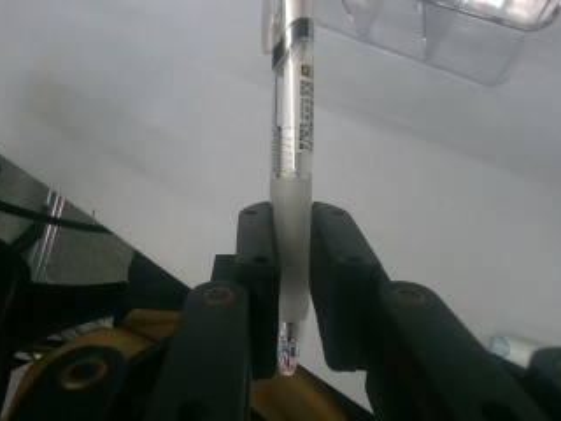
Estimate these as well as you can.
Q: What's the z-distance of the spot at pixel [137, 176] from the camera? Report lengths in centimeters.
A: 31.0 cm, roughly.
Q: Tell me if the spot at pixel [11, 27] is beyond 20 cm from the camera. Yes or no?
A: yes
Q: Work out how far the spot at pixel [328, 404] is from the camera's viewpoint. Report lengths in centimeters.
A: Roughly 26.9 cm.
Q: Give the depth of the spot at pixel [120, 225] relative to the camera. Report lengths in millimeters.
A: The depth is 321 mm.
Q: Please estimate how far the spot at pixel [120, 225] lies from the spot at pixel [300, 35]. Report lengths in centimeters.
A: approx 28.3 cm
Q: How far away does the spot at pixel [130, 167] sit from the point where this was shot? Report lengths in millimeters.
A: I'd say 313 mm.
